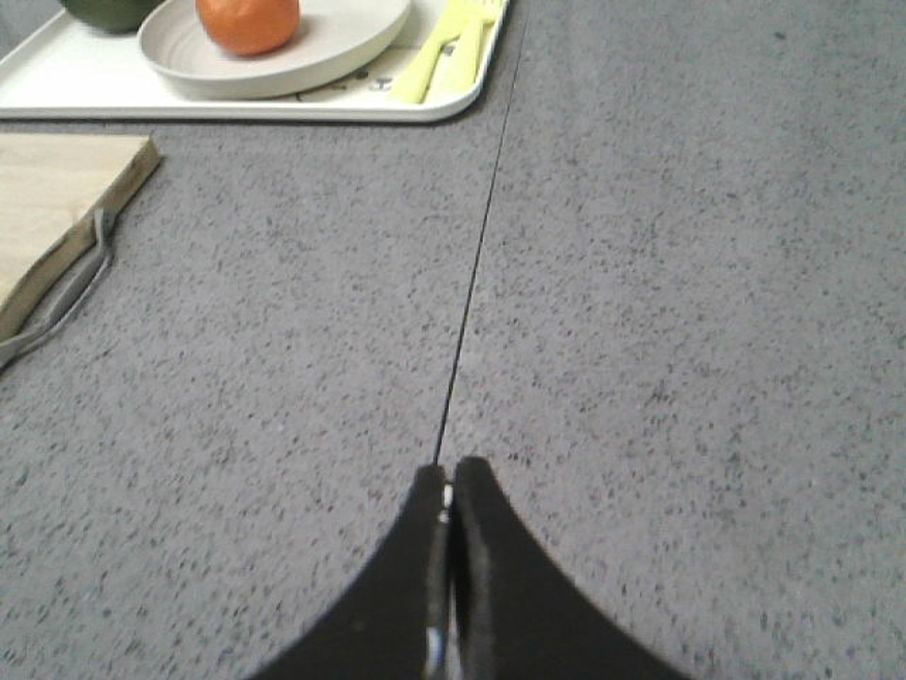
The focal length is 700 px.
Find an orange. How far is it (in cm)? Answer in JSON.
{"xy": [247, 27], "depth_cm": 48.2}
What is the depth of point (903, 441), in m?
0.26
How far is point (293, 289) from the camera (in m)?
0.34
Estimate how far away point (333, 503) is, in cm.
26.3
